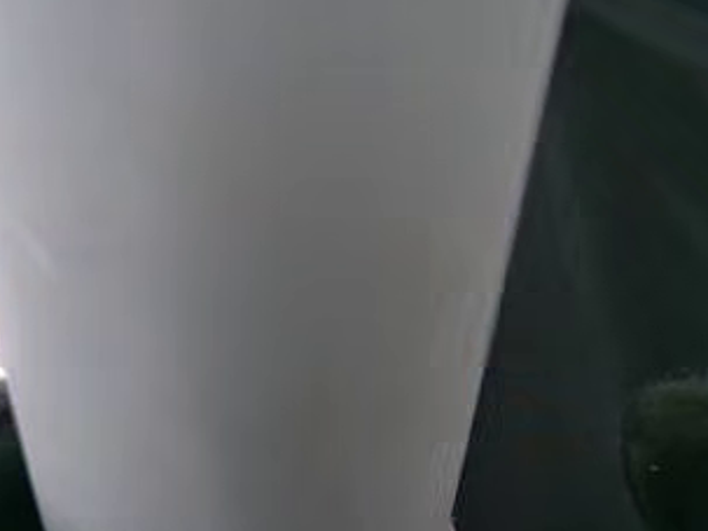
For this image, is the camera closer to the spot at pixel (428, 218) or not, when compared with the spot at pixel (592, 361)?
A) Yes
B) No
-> A)
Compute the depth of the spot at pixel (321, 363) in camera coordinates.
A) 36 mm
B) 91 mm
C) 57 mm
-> C)
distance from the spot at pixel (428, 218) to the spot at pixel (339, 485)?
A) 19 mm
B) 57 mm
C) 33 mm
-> A)
